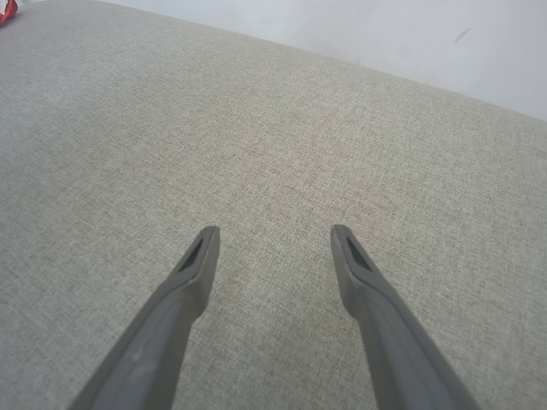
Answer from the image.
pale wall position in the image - (432, 39)
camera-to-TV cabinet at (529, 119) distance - can't see any TV cabinet
